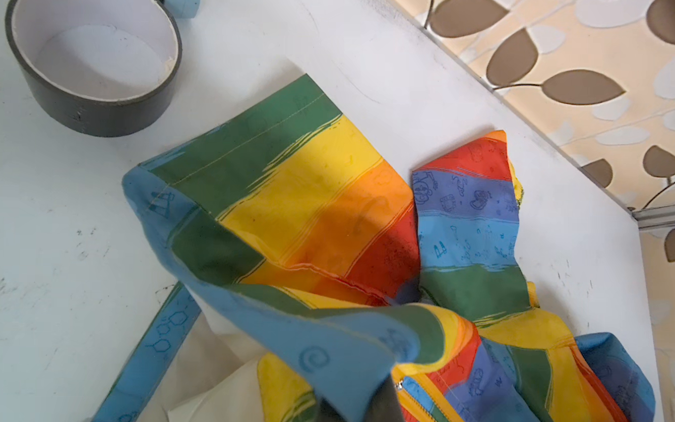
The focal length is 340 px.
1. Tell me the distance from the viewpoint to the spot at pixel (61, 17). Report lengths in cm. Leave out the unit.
22.8
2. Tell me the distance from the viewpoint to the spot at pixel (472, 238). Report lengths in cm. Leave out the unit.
39.5
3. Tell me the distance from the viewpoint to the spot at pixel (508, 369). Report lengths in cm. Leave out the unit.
35.4
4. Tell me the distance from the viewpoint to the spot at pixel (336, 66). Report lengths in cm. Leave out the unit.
36.1
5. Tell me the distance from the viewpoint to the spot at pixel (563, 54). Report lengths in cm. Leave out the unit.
45.5
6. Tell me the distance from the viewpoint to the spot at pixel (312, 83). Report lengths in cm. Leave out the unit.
32.7
